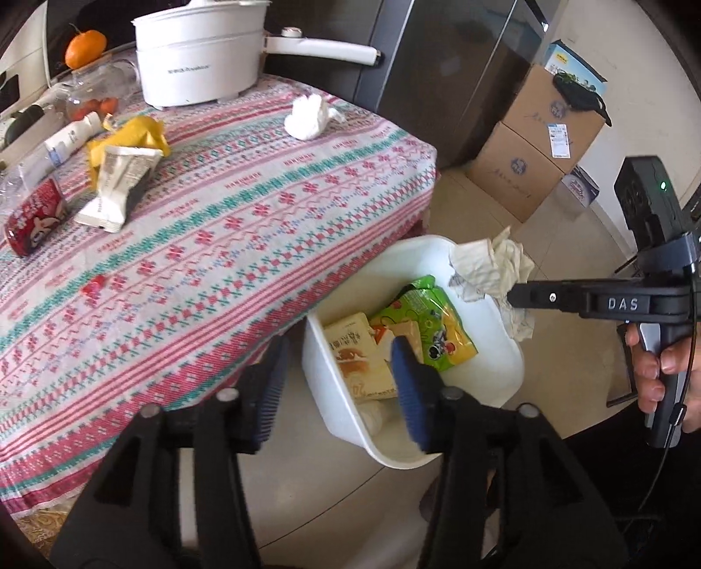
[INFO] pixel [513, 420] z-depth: 6.3 cm.
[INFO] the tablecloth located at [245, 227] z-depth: 21.8 cm.
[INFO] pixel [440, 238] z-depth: 33.4 cm.
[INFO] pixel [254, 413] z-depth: 6.9 cm.
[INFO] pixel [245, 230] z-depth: 21.7 cm.
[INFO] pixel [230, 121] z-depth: 30.9 cm.
